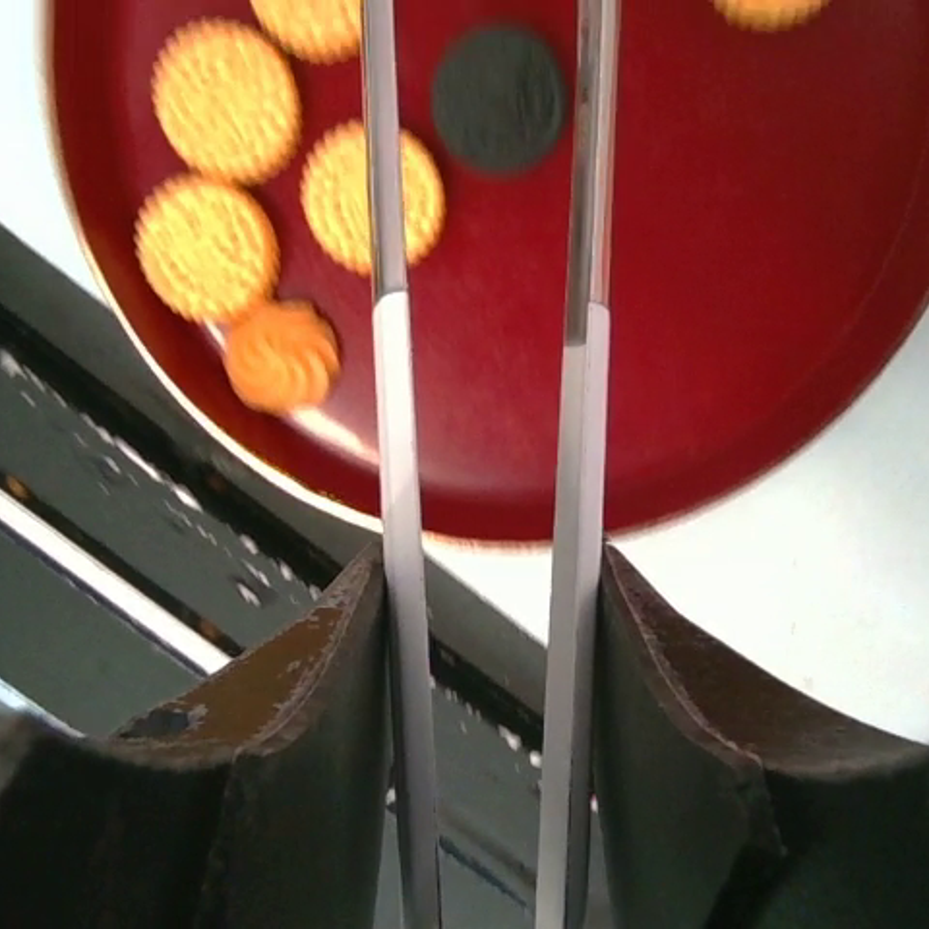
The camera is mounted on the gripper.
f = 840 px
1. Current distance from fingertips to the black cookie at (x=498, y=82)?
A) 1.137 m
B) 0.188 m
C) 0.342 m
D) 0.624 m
B
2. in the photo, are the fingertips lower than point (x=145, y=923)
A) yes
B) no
B
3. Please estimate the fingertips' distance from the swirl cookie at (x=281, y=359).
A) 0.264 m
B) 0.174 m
B
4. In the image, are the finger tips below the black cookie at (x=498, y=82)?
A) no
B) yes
B
